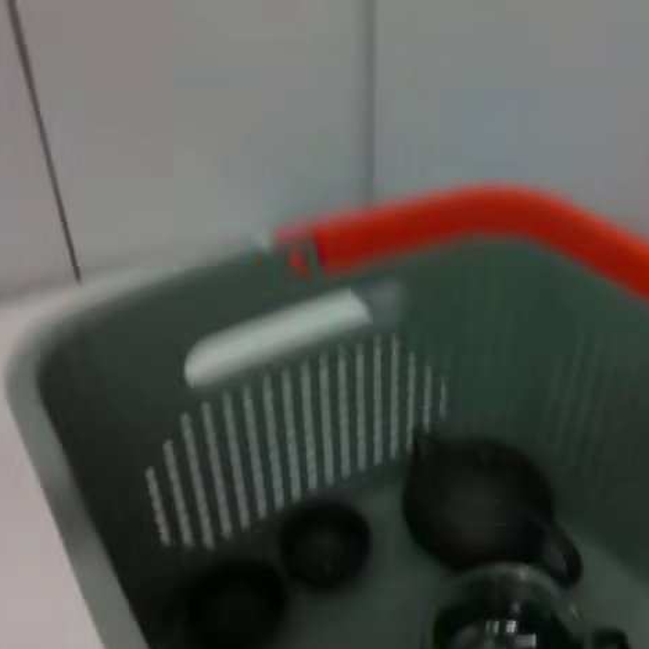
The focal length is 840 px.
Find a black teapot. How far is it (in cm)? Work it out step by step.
Location: (477, 499)
Endpoints: (403, 493), (553, 516)
Size in pixels = sqrt((553 - 403)^2 + (516 - 493)^2) = 152 px
Actual size ≈ 8.3 cm
Depth = focal length * actual size / size in pixels = 840 * 8.3 / 152 = 45.9 cm
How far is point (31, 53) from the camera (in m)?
0.533
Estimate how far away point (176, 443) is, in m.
0.373
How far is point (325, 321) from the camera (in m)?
0.617
